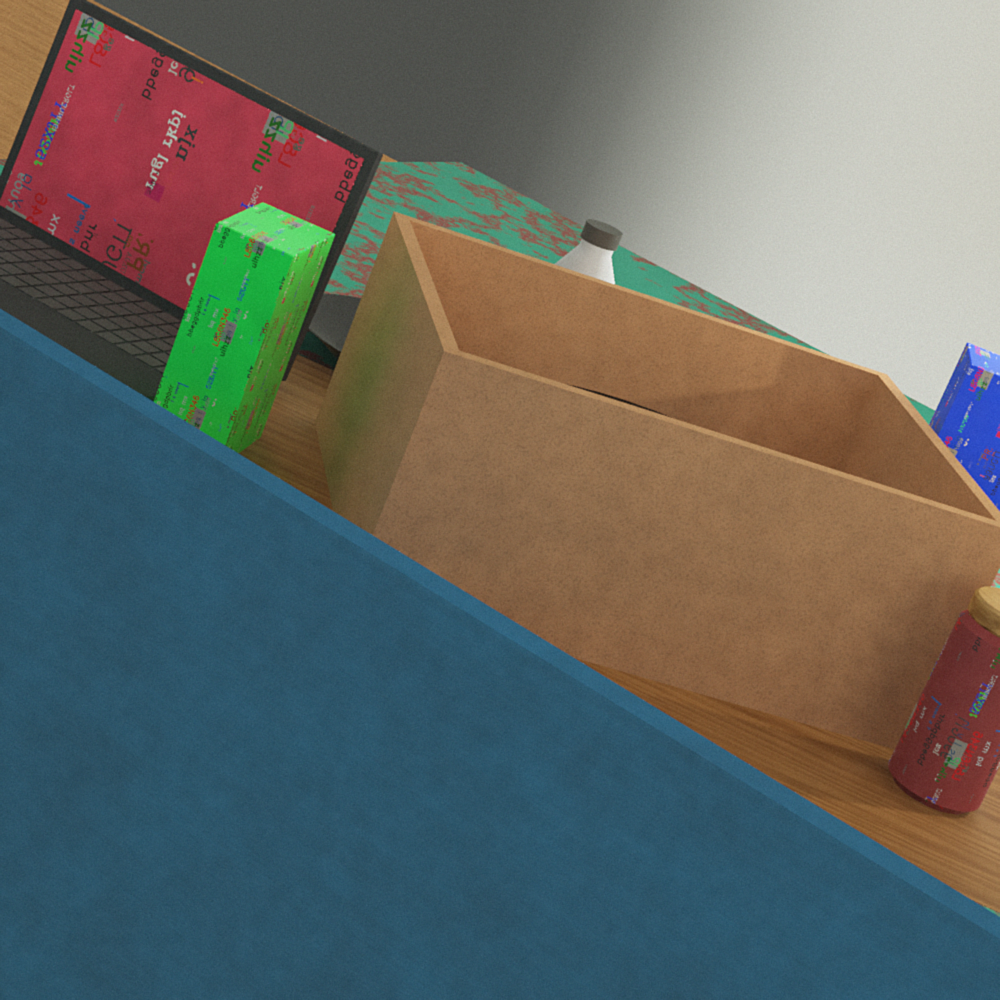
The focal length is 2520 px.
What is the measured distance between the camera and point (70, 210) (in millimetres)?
1961

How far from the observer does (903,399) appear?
1.85 meters

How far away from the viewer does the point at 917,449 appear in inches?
70.45

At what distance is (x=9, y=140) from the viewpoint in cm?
574.9

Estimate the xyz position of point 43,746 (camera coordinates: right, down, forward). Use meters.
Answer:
(-0.232, 0.125, 1.281)

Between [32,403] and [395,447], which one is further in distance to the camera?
[395,447]

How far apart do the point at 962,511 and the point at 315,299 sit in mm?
522

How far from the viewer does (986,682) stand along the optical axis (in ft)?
5.18

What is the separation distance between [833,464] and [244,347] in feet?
1.64

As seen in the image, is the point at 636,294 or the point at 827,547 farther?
the point at 636,294

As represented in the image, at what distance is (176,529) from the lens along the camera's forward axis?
1.22m

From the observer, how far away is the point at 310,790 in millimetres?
1201

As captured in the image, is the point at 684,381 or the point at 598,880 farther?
the point at 684,381

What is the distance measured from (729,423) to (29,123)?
1.961 ft

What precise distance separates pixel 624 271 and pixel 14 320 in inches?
56.81

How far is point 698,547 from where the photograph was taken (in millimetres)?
1606

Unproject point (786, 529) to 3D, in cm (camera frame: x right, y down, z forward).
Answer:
(18.3, 1.9, 161.0)

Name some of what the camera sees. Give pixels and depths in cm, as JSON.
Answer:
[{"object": "laptop", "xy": [150, 189], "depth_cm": 192.9}]
